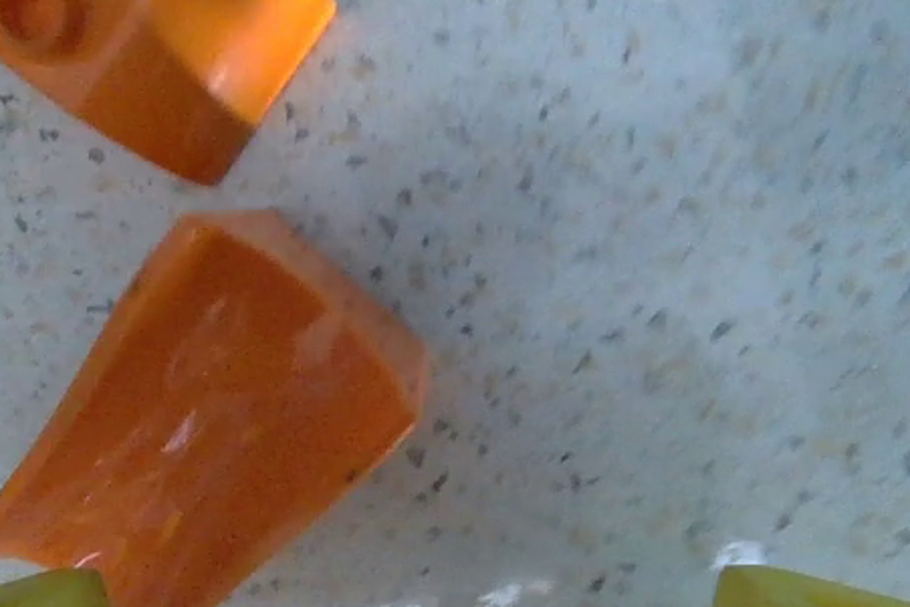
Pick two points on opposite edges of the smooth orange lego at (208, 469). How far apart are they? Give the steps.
Real size ≈ 3.1 cm
Endpoints: (84, 364), (290, 539)
Size in the image = √((290 - 84)² + (539 - 364)²) = 270 px
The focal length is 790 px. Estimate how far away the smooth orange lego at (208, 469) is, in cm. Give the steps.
Depth = focal length × real size / size in the image = 790 × 3.1 / 270 = 9.1 cm
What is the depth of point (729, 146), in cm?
11.0
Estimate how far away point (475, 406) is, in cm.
11.8
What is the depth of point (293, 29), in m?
0.10
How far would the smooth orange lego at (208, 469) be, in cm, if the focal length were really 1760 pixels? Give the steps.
Depth = focal length × real size / size in the image = 1760 × 3.1 / 270 = 20.2 cm
